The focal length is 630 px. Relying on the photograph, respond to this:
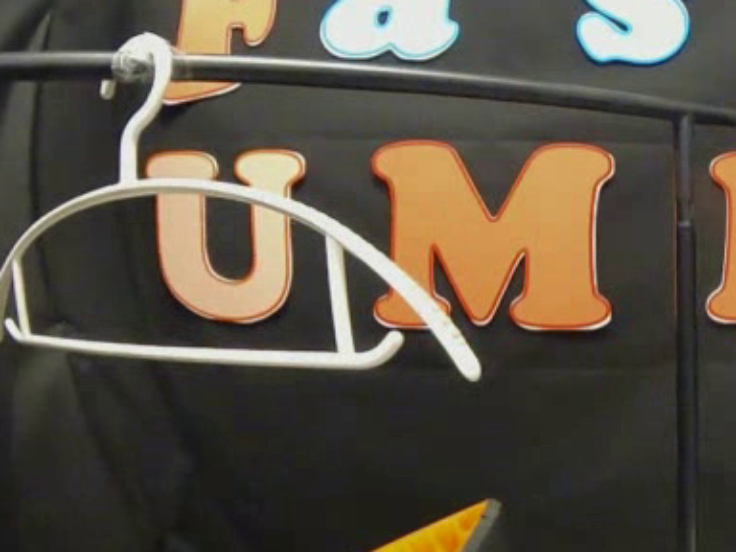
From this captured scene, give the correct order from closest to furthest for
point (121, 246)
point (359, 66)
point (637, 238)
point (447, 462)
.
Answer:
point (359, 66) < point (637, 238) < point (447, 462) < point (121, 246)

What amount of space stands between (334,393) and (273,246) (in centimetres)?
30.2

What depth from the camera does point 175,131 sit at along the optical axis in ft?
3.70

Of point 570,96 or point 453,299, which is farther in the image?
point 453,299

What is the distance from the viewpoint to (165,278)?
1.16m

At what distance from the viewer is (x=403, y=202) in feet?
3.24

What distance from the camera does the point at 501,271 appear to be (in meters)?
0.95

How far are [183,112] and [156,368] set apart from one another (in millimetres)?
553

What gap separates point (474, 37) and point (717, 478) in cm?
97.1

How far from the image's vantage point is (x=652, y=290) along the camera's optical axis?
89.0cm

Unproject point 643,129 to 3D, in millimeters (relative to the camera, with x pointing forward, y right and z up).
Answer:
(872, 428, 268)

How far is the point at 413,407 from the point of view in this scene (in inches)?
40.47

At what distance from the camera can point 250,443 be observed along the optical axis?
1145 millimetres

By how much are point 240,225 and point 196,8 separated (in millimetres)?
509

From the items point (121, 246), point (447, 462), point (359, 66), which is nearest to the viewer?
point (359, 66)

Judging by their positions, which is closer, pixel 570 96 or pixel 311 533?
pixel 570 96

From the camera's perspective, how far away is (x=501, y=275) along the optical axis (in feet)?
3.13

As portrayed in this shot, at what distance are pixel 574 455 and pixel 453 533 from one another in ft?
2.98

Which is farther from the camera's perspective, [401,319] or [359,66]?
[401,319]

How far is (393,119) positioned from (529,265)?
0.35m

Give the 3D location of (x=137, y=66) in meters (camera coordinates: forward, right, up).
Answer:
(0.318, -0.145, 0.124)

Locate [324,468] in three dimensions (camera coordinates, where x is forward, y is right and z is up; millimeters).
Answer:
(1100, -107, -397)

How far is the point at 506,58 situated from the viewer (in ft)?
3.08
